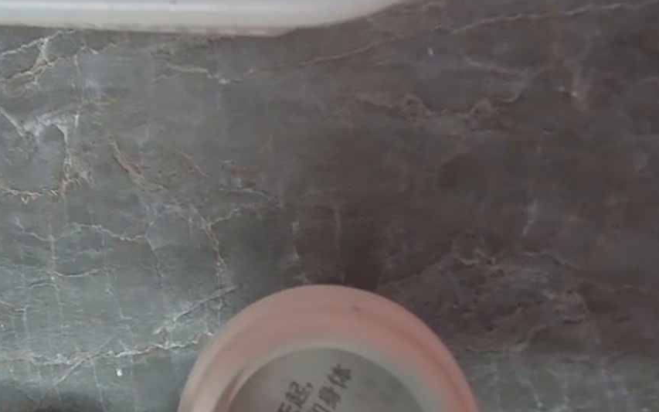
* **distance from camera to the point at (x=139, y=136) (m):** 0.198
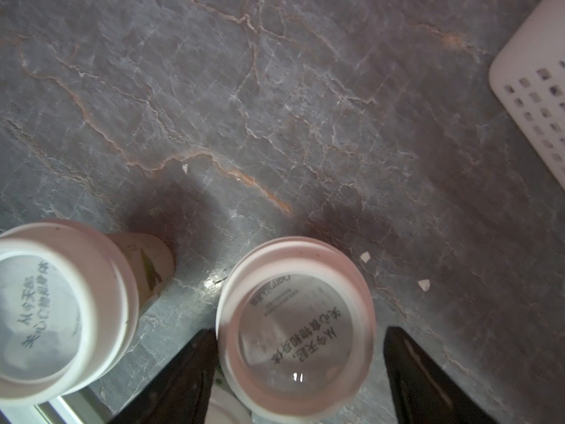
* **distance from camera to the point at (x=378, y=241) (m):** 0.172
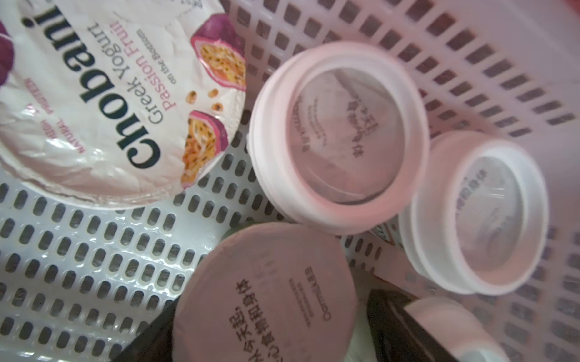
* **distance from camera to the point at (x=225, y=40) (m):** 0.089
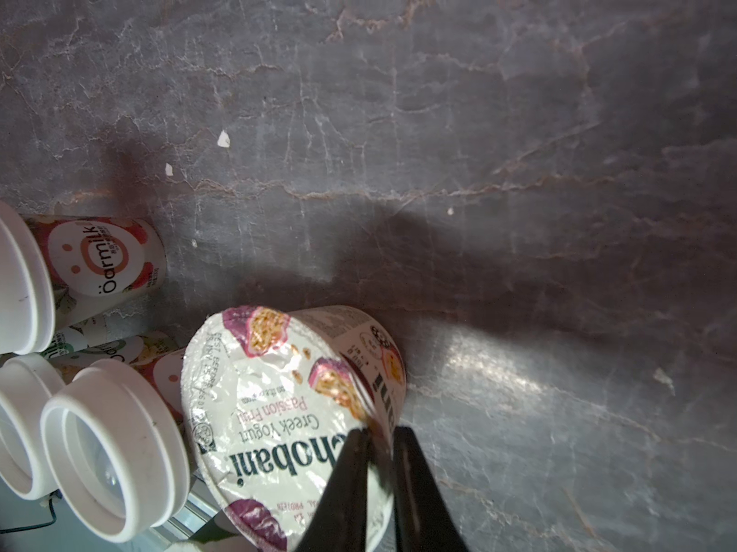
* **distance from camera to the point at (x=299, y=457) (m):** 0.112
